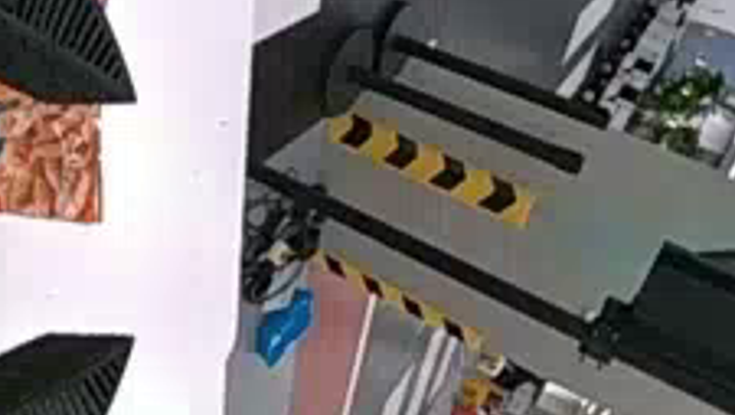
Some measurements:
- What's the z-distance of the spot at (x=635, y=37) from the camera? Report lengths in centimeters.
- 1066.0cm
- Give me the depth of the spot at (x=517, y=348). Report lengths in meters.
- 2.653m
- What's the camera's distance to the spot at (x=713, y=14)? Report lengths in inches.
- 504.1in
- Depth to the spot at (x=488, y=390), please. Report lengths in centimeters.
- 1053.5cm
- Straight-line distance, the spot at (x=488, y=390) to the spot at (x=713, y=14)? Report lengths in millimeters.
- 7953mm
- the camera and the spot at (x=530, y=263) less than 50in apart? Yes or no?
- No
